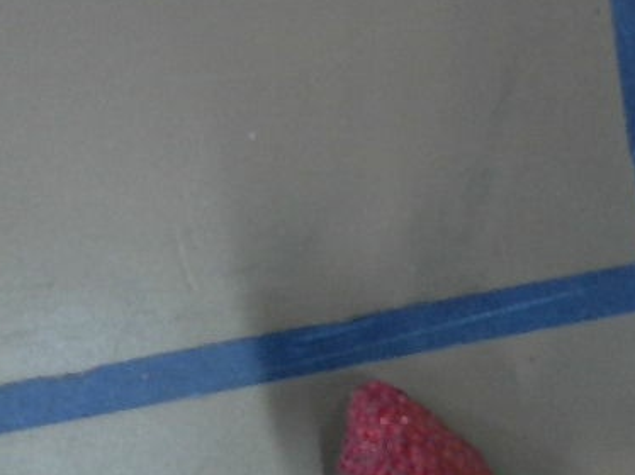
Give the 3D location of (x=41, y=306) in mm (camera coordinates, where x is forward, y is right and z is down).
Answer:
(155, -53, 13)

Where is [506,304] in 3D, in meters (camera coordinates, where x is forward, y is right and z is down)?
(0.156, 0.038, 0.013)

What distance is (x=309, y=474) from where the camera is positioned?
0.529ft

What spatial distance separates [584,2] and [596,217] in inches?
1.62

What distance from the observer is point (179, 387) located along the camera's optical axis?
0.518 ft

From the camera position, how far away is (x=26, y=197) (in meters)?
0.152

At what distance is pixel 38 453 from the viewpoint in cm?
16.0

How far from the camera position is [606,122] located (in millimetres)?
150

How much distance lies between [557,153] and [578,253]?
0.020 metres

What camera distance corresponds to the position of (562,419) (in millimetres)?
160

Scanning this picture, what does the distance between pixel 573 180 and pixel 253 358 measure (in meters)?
0.072

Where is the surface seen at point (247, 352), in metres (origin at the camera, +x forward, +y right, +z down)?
(0.157, -0.014, 0.023)

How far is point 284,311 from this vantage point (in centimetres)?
15.6

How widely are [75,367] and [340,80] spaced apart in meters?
0.076

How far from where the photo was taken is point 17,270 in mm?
154

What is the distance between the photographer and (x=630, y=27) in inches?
5.80

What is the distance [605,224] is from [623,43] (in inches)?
1.37

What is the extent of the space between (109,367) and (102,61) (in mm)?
59
